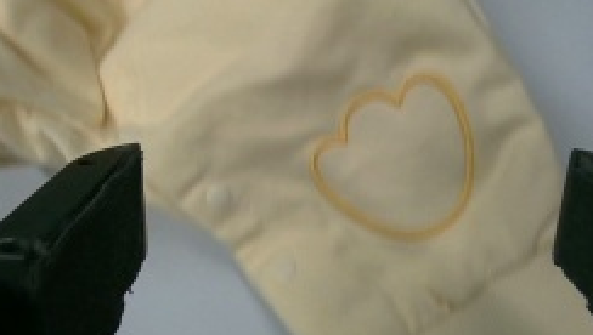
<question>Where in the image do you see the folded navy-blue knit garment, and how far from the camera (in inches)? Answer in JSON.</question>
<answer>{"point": null, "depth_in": null}</answer>
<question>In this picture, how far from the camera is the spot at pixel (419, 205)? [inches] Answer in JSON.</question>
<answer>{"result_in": 7.5}</answer>
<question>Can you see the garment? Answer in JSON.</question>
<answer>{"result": true}</answer>
